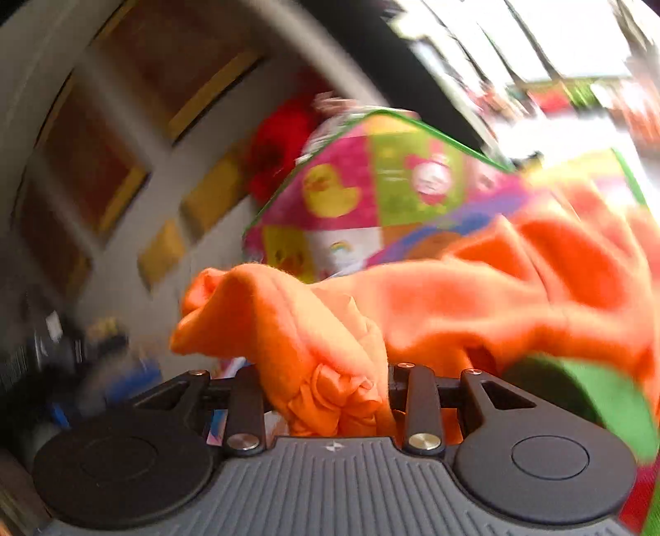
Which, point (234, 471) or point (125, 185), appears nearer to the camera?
point (234, 471)

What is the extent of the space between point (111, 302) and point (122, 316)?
0.139 metres

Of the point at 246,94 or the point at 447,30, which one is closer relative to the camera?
the point at 246,94

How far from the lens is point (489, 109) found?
2409 millimetres

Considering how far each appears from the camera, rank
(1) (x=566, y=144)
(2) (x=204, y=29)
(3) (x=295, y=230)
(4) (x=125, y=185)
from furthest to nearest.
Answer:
(4) (x=125, y=185)
(1) (x=566, y=144)
(2) (x=204, y=29)
(3) (x=295, y=230)

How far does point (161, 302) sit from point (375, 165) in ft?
5.146

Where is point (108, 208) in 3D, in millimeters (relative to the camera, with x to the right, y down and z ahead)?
(-1454, -468, 1565)

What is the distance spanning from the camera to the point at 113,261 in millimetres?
1745

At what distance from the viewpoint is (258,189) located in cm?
124.5

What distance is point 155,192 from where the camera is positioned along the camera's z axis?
60.24 inches

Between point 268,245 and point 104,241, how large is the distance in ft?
5.281

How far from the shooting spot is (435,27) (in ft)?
8.093

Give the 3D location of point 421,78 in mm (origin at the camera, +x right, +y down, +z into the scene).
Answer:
(335, -764, 956)

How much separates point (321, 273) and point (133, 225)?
5.013ft

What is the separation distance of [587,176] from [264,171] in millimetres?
1178

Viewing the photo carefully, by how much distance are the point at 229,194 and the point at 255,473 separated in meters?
1.539

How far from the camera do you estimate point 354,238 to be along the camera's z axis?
0.679m

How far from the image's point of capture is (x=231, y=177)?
1.403 meters

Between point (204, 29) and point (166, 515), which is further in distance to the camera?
point (204, 29)

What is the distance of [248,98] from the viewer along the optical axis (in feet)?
4.221

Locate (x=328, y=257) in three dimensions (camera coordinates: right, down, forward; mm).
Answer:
(-11, -53, 718)

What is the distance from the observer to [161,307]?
164.4 cm

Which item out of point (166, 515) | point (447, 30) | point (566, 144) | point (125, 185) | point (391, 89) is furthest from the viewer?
point (447, 30)
